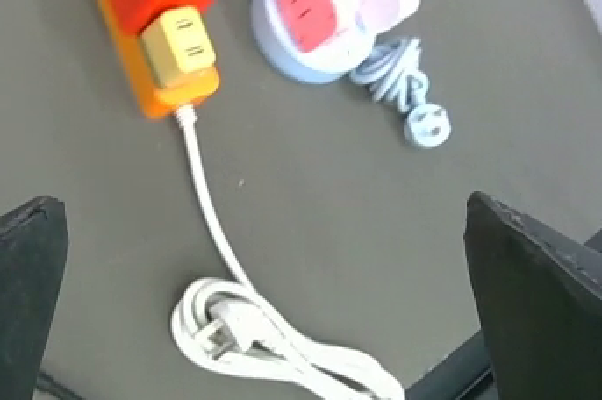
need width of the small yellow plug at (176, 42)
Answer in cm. 4.0 centimeters
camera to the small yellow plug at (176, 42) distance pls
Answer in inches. 16.4 inches
